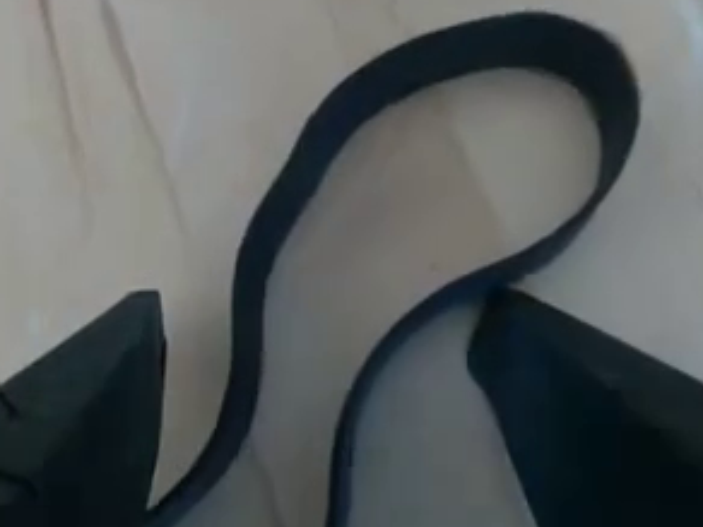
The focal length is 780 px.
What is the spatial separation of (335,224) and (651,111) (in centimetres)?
4.6

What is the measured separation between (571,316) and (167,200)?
5.7cm

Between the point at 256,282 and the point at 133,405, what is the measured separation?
3.3 centimetres

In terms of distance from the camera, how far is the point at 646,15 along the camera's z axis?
114 millimetres

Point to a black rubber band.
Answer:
(432, 244)

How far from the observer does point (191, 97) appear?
0.115m

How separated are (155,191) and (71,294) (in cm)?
1.9

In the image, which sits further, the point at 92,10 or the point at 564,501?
the point at 92,10

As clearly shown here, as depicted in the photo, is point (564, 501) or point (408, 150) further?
point (408, 150)

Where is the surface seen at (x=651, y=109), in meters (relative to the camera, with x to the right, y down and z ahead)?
(0.041, -0.022, 0.111)

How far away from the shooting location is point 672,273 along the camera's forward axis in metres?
0.107

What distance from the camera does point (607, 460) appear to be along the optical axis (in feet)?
0.273

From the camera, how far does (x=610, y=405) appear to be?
0.268ft

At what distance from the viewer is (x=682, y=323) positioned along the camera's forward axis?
0.105 metres

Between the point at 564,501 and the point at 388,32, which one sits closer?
the point at 564,501

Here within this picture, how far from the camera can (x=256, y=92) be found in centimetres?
11.5

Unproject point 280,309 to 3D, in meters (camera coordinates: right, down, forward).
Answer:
(-0.010, 0.006, 0.109)

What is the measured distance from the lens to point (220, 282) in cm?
11.0
